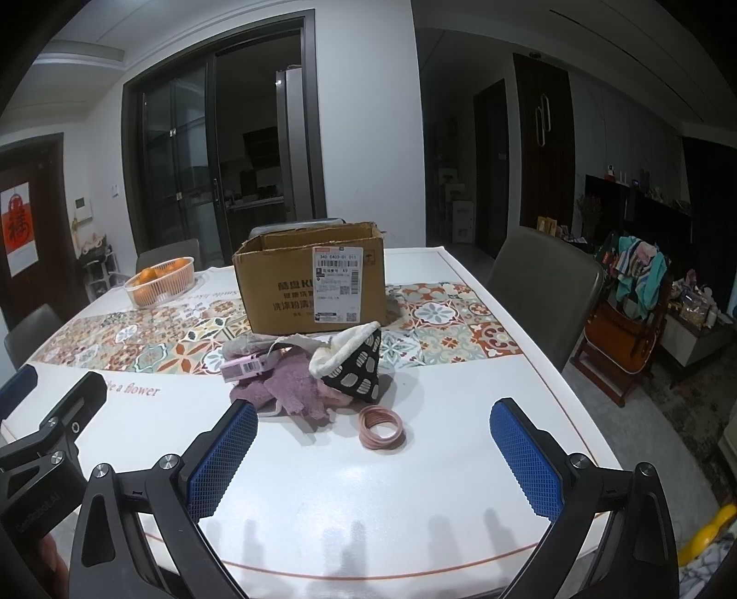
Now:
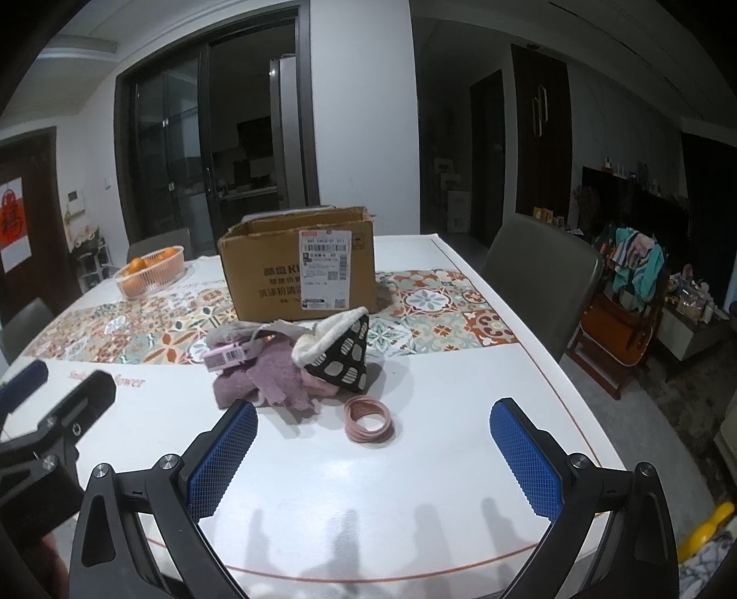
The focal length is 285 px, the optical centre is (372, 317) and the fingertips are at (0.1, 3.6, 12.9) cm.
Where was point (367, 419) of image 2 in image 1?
[379, 427]
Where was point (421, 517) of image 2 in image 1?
[426, 519]
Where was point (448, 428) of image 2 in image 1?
[456, 436]
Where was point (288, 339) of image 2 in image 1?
[304, 352]
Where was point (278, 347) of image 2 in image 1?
[295, 359]
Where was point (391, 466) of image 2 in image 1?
[401, 471]
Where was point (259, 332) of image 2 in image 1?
[275, 345]
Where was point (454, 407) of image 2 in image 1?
[461, 416]
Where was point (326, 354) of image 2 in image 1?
[343, 366]
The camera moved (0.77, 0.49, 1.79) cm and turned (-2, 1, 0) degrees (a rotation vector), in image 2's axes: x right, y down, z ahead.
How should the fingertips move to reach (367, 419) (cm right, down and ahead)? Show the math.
In image 1: (379, 427)
Lens distortion: small
With the camera's turn undone = (379, 427) rotated by (2, -1, 0) degrees = (374, 416)
Parallax in x = 374 - 367 = 7 px, too small to triangulate
Depth by eye ≈ 27.9 cm
Right of the camera ≈ -0.6 cm
Down from the camera ≈ 10.4 cm
Offset = (right, down, depth) - fingertips = (-0.6, 10.4, 27.9) - (0.1, 3.6, 12.9) = (-0.7, 6.8, 15.0) cm
Between the fingers? no
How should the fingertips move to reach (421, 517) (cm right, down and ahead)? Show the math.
In image 1: (426, 519)
Lens distortion: too large to triangulate
Depth by eye ≈ 18.5 cm
Right of the camera ≈ 3.9 cm
Down from the camera ≈ 16.1 cm
Offset = (right, down, depth) - fingertips = (3.9, 16.1, 18.5) - (0.1, 3.6, 12.9) = (3.8, 12.5, 5.6) cm
Between the fingers? no
